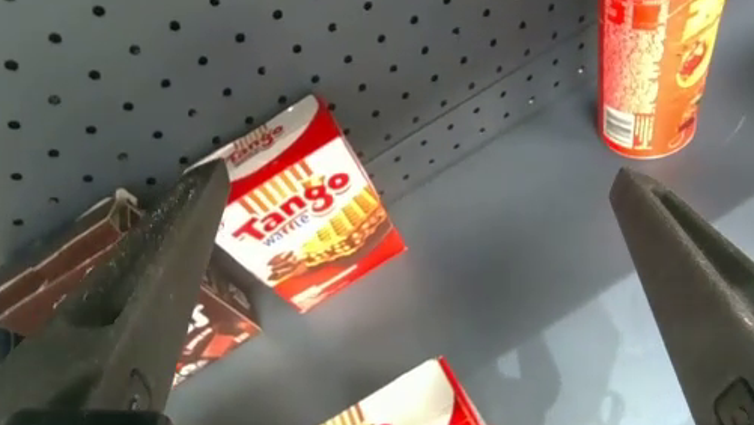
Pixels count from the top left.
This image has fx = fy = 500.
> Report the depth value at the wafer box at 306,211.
12.6 in
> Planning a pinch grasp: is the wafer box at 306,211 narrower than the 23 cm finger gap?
yes
